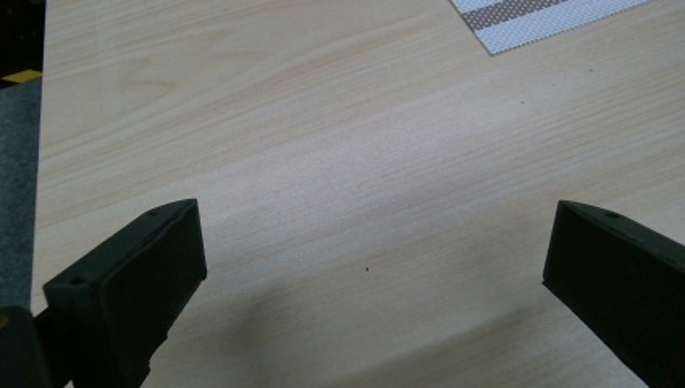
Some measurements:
Prompt: Depth reading at the spot at (331, 207)?
A: 3 cm
B: 12 cm
C: 6 cm
Response: B

Prompt: The spot at (346, 181) from the spot at (374, 83), distance?
A: 20 cm
B: 41 cm
C: 5 cm
D: 9 cm
Response: C

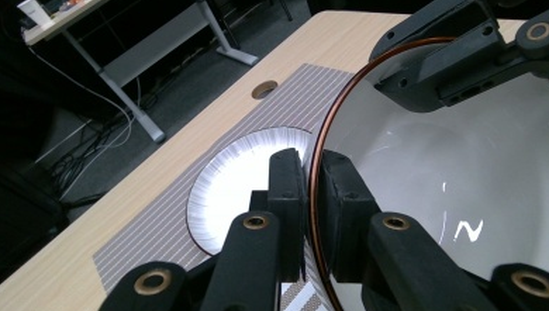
Prompt: Depth reading at the spot at (138, 118)?
A: 398 cm
B: 808 cm
C: 97 cm
D: 196 cm
Response: D

Prompt: The spot at (294, 225) from the spot at (487, 65), distance?
A: 8 cm
B: 11 cm
Response: A

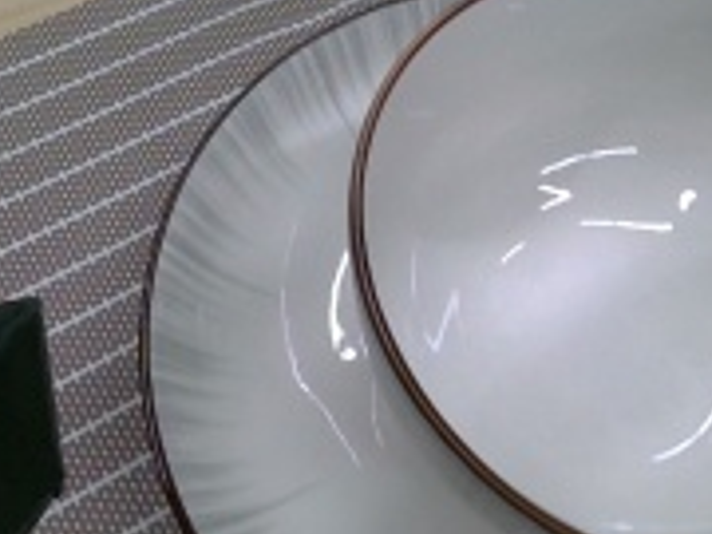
Prompt: Depth reading at the spot at (520, 13)?
A: 15 cm
B: 23 cm
C: 36 cm
Response: A

Prompt: The spot at (350, 85) from the spot at (263, 306), distance?
A: 6 cm
B: 9 cm
Response: A

